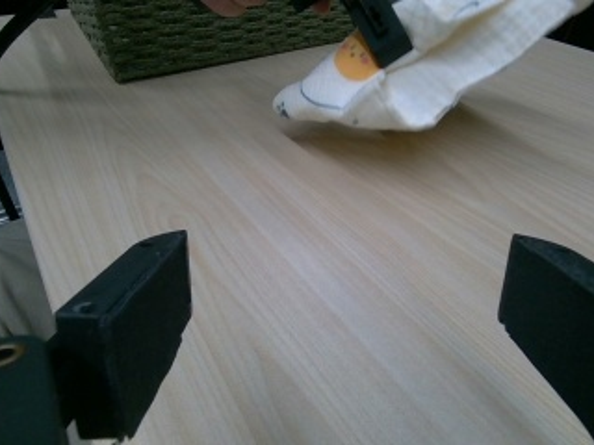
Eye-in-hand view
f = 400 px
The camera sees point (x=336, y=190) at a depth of 10.1 inches.
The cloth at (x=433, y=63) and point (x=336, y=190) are 3.9 inches apart.
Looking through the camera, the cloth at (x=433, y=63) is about 9.7 inches away.
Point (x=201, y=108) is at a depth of 13.3 inches.
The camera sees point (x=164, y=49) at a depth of 14.6 inches.
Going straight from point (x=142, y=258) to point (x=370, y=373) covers 4.6 inches.
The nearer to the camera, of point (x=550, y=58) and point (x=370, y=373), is point (x=370, y=373).
